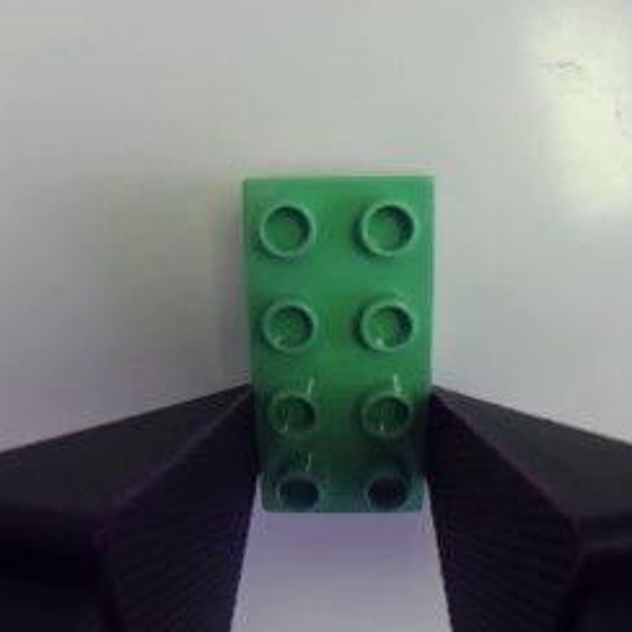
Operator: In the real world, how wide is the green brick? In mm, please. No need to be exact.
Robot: approximately 33 millimeters
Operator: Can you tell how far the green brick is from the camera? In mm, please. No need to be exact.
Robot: approximately 104 millimeters
